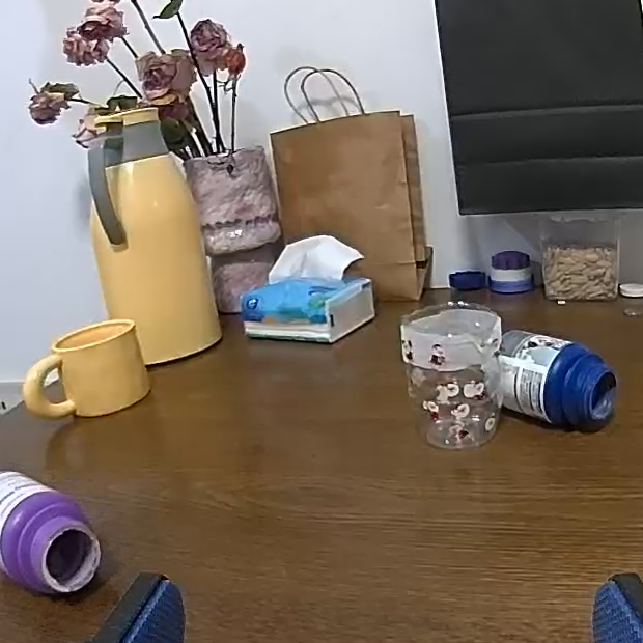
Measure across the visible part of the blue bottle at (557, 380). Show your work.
Actual size ~ 6.4 cm
Edges: (549, 426), (565, 340)
Size in pixels = sqrt((565 - 549)**2 + (426 - 340)**2) = 87 px
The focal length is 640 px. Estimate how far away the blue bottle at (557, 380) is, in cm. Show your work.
Depth = focal length * actual size / size in pixels = 640 * 6.4 / 87 = 47.1 cm
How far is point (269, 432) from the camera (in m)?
0.526
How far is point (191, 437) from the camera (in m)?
0.535
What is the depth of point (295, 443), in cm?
50.2
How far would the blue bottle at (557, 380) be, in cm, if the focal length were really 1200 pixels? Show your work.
Depth = focal length * actual size / size in pixels = 1200 * 6.4 / 87 = 88.3 cm
